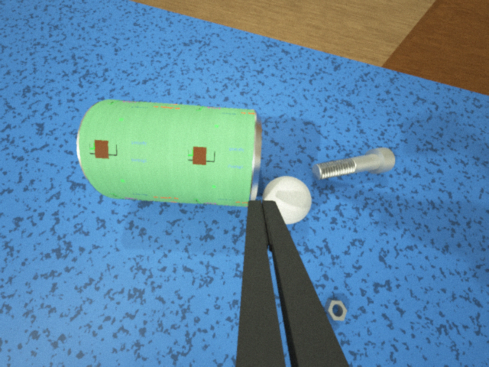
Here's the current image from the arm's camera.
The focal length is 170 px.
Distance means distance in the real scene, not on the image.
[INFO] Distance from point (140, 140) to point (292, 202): 106 mm
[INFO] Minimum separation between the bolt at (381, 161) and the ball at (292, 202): 22 mm
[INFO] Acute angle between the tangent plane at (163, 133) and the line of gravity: 83°
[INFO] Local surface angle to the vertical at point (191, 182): 37°
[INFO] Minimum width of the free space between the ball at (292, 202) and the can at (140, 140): 8 mm
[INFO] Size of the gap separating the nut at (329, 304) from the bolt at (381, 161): 99 mm
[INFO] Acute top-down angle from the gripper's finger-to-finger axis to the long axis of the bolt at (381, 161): 12°
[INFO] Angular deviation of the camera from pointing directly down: 19°
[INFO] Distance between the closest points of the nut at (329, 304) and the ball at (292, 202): 65 mm
